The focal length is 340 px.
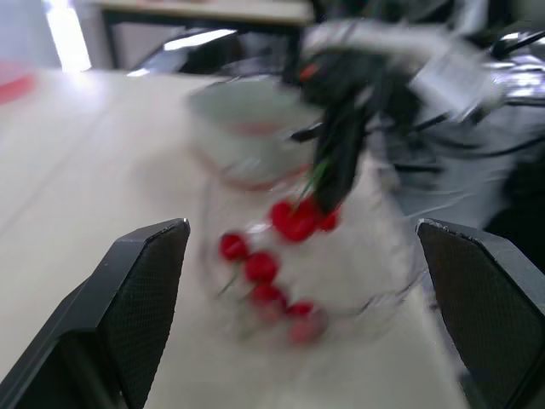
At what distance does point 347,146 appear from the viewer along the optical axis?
21.7 centimetres

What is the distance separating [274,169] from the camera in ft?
1.223

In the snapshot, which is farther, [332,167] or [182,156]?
[182,156]

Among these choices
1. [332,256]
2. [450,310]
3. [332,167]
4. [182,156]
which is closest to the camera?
[450,310]

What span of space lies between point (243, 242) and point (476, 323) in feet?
0.768

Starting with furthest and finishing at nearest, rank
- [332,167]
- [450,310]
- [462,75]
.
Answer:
[332,167] → [462,75] → [450,310]

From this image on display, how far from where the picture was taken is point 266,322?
257 millimetres

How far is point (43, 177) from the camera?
1.261 ft

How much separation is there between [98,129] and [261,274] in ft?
1.156

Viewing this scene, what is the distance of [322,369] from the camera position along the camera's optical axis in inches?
9.31

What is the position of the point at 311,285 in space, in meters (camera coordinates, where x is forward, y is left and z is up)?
(0.290, -0.032, -0.069)

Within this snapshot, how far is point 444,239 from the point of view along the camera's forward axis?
88 mm

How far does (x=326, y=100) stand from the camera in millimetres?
213

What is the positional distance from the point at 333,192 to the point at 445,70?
0.320ft

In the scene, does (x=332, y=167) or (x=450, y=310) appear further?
(x=332, y=167)

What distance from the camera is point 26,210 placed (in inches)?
13.43

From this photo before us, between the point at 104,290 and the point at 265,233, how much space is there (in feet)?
0.890

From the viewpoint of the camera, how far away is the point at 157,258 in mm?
76

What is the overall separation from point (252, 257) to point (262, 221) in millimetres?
64

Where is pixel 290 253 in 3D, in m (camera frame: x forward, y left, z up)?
(0.316, -0.015, -0.045)

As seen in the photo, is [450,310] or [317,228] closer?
[450,310]

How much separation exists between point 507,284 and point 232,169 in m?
0.317

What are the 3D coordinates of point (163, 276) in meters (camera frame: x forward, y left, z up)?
(0.079, 0.026, -0.017)
